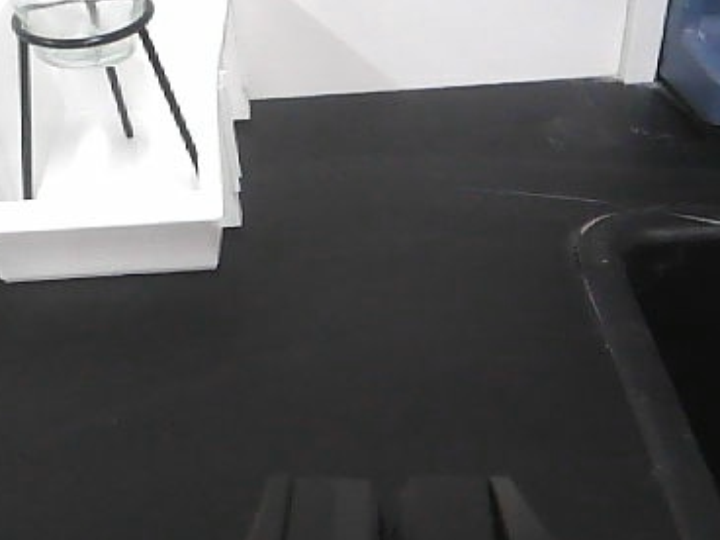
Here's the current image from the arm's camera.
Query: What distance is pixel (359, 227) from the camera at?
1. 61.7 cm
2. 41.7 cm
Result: 1
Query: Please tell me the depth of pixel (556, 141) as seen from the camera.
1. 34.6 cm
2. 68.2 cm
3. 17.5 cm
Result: 2
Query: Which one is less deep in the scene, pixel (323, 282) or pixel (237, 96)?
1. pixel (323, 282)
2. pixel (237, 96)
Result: 1
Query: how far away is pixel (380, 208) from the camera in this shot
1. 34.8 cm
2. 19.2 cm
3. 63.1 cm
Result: 3
